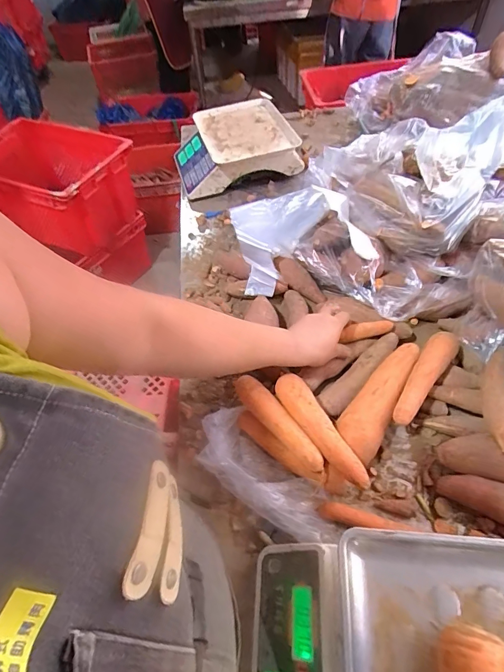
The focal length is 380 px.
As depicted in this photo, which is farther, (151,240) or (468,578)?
(151,240)

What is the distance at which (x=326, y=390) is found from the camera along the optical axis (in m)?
0.576

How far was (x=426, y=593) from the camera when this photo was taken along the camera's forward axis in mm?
357

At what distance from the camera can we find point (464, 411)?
56.3 centimetres

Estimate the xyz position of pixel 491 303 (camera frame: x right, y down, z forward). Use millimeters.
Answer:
(336, -46, 540)

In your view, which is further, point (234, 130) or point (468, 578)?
point (234, 130)

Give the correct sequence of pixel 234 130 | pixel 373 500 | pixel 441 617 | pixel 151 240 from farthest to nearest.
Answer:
1. pixel 151 240
2. pixel 234 130
3. pixel 373 500
4. pixel 441 617

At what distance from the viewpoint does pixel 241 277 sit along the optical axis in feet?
2.491

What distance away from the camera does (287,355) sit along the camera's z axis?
20.34 inches

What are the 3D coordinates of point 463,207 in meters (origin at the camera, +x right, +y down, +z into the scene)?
(0.347, -0.211, 0.632)

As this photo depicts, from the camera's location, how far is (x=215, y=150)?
930 mm

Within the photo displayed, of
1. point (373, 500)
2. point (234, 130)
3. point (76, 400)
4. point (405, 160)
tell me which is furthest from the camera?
point (234, 130)

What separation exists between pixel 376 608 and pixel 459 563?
0.093 metres

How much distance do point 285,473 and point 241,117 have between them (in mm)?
893

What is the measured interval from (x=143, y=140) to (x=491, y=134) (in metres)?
1.986

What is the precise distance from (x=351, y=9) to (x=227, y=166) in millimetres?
1819

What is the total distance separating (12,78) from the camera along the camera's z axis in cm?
214.1

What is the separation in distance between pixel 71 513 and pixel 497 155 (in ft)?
2.971

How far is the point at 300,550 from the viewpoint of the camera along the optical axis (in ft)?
1.379

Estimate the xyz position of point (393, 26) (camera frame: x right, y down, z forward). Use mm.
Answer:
(716, -1564, 1939)

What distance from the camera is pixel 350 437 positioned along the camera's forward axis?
50.9 centimetres

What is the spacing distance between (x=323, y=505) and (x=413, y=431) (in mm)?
177

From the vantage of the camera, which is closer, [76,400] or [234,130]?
[76,400]
